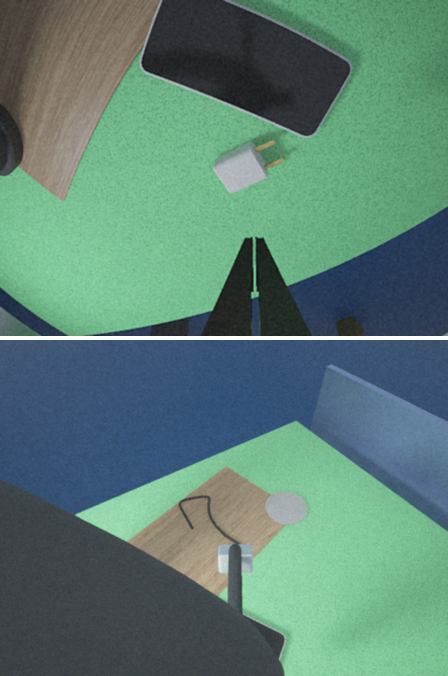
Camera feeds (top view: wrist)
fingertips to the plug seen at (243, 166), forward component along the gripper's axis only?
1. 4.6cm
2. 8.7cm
2
